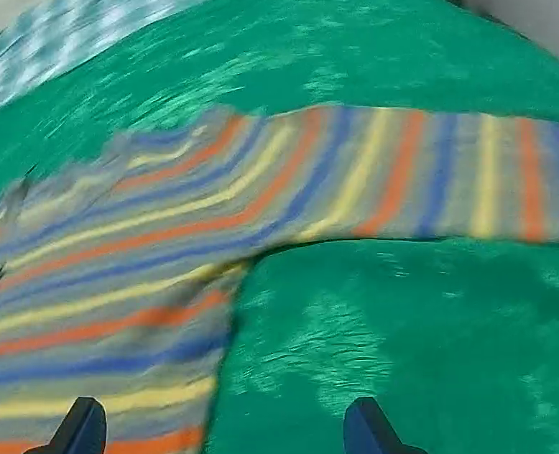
The direct distance between the sweater located at x=102, y=301 and the bedspread located at x=504, y=373 works out to 236 mm.
The distance from the surface at x=366, y=72 to the surface at x=268, y=85 is 99 mm.
The additional distance from the camera to the sweater located at x=102, y=301, beyond the bedspread located at x=504, y=373, is 108 mm.
